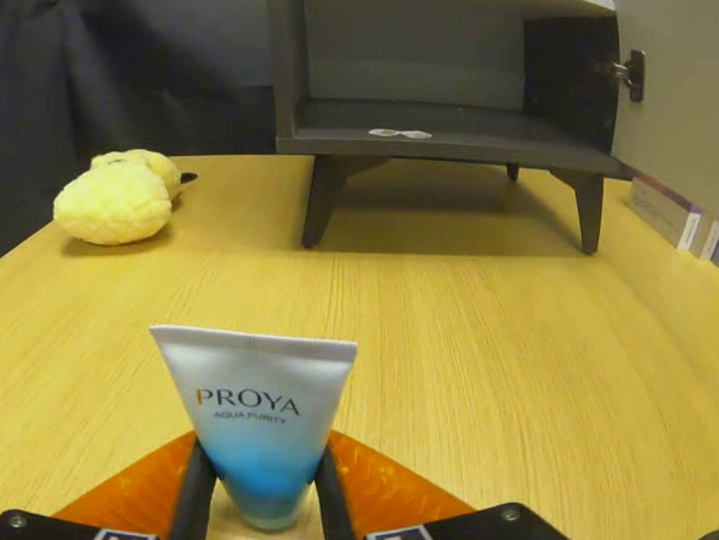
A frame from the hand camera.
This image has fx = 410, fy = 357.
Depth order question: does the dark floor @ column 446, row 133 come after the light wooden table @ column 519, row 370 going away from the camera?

yes

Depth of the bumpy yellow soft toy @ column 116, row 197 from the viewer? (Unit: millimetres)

Maybe 359 millimetres.

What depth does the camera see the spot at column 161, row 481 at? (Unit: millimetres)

That's 94 millimetres.

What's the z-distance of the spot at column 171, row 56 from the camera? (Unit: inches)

The depth is 26.1 inches.

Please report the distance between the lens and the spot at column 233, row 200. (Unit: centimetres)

That's 52.2 centimetres.

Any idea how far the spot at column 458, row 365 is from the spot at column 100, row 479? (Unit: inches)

Around 9.6 inches.

